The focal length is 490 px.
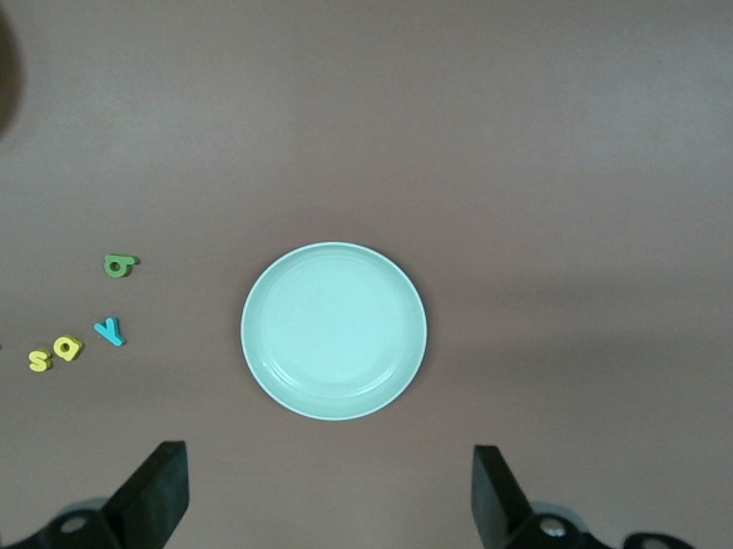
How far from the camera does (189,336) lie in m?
0.544

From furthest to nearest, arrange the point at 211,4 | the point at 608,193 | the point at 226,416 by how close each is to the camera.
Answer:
the point at 226,416, the point at 608,193, the point at 211,4

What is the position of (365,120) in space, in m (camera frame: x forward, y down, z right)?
(0.503, -0.159, -0.001)

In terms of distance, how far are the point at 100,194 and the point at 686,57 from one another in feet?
2.053

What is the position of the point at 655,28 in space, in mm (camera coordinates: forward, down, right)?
(487, -249, 292)

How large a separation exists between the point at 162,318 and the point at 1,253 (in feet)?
0.612

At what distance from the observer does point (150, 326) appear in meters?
0.542

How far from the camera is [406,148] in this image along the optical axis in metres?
0.508

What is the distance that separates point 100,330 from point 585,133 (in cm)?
56.7

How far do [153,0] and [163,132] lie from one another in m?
0.127

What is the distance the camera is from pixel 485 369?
551 millimetres

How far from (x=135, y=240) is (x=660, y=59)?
22.89 inches

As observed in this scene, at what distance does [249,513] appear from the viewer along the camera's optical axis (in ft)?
1.920

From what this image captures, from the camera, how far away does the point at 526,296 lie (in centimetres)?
53.7

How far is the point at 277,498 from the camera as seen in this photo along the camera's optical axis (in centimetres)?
58.1

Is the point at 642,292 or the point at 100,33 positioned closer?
the point at 100,33

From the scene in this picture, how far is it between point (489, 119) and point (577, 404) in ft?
1.107

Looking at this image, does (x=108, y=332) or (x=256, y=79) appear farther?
(x=108, y=332)

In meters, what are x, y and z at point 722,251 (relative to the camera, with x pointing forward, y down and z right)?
(0.528, -0.025, 0.391)

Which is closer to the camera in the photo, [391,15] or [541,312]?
[391,15]

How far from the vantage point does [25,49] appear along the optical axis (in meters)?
0.490

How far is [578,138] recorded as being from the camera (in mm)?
506

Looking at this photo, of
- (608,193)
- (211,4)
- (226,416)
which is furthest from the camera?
(226,416)
